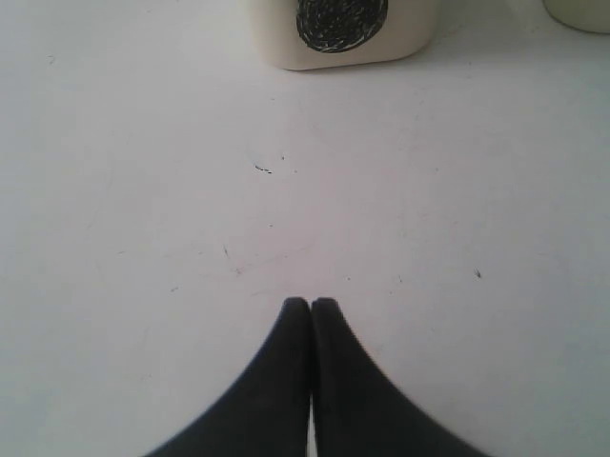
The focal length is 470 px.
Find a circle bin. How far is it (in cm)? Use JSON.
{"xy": [343, 39], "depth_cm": 33.7}
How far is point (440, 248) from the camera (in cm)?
25.4
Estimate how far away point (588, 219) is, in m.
0.261
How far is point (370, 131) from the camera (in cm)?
32.1
